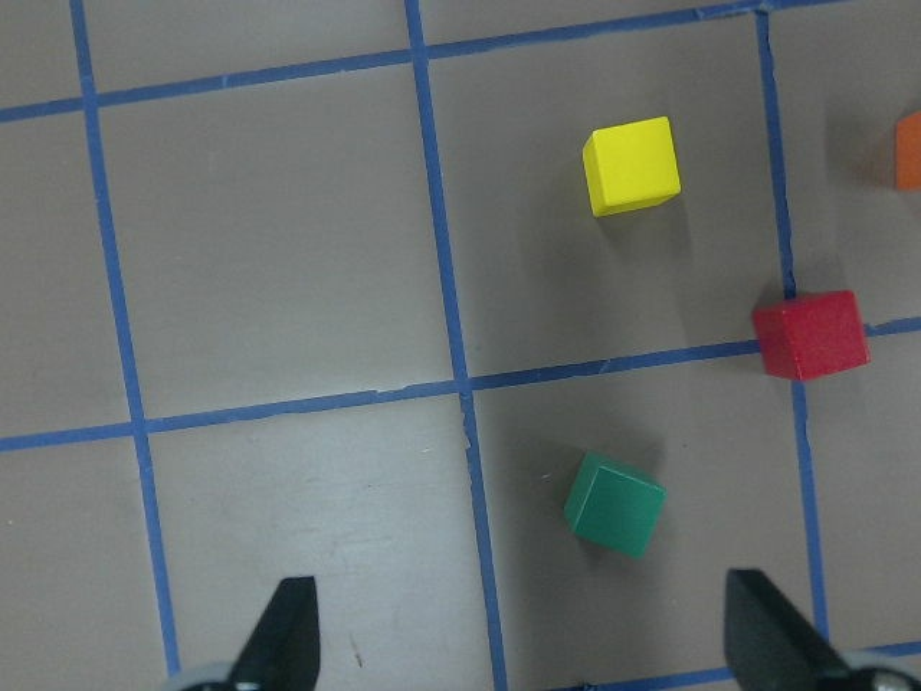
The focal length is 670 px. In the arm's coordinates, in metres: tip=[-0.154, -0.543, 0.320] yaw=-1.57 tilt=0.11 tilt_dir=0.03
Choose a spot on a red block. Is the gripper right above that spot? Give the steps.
Red block: at (810, 334)
Spot straight below the gripper: (487, 425)
Error right in the image ≈ 0.208 m
Error up in the image ≈ 0.062 m
Image right, in the arm's axes = (cos(yaw), sin(yaw)) = (cos(-1.57), sin(-1.57)) = (0.001, -1.000)
Image up, in the arm's axes = (-sin(yaw), cos(yaw)) = (1.000, 0.001)
Move = error right × image right + error up × image up = 0.208 × (0.001, -1.000) + 0.062 × (1.000, 0.001) = (0.062, -0.208) m
New position = tip + move = (-0.154, -0.543) + (0.062, -0.208) = (-0.092, -0.751) m
Length of the move = √(0.062² + (-0.208)²) = 0.217 m
Lined up (within 0.02 m)? 0.217 ≥ 0.02, so no
